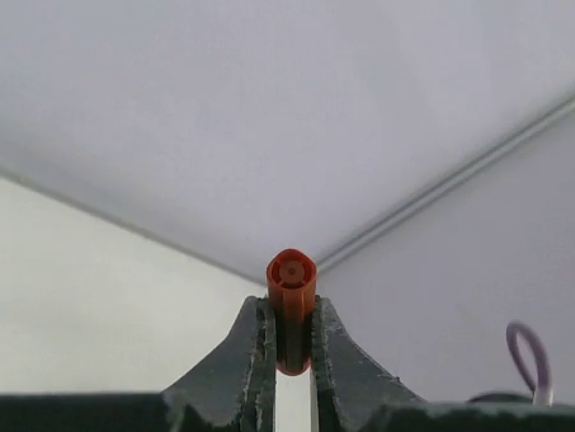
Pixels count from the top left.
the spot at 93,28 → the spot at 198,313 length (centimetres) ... 36.1
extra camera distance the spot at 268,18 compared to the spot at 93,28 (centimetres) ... 6.8
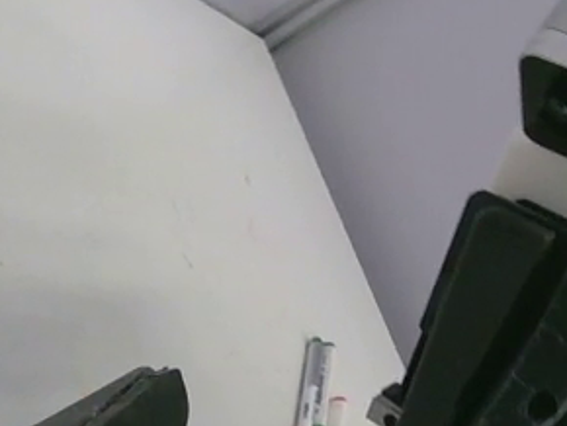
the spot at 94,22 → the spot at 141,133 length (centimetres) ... 9.1
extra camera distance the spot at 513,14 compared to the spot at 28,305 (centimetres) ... 38.2
